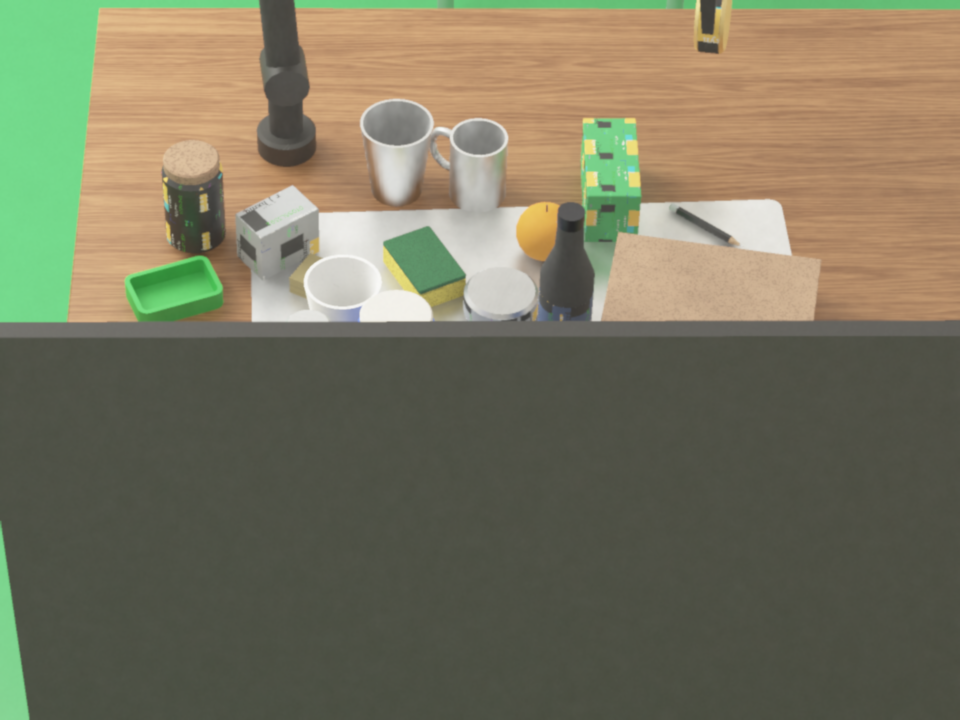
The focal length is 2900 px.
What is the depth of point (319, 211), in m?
3.437
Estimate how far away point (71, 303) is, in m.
3.320
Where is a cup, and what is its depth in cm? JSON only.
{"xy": [396, 149], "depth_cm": 336.4}
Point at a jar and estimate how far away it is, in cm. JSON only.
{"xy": [193, 197], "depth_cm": 331.1}
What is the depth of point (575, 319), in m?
3.185
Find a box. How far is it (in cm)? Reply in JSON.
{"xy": [610, 178], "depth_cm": 337.8}
